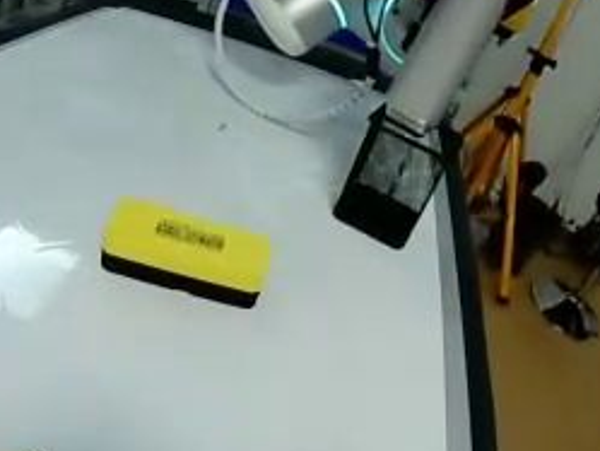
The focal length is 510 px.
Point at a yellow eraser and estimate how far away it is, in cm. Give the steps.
Location: (153, 244)
Opposite edges: (176, 287), (195, 217)
Size in the image = sqrt((195 - 176)**2 + (287 - 217)**2) = 73 px
True size ~ 4.8 cm
Distance from the camera = focal length * true size / size in the image = 510 * 4.8 / 73 = 33.5 cm
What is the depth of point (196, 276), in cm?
31.0
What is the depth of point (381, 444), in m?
0.280
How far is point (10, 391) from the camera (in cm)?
21.5
